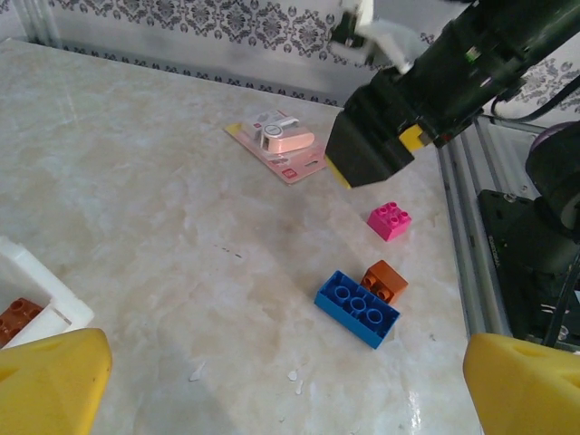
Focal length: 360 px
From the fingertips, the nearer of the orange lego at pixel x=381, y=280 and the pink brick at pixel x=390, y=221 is the orange lego.
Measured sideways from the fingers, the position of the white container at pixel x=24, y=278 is seven inches to the left.
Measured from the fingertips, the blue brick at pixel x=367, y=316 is eight inches away.
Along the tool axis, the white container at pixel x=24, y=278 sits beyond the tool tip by five inches.
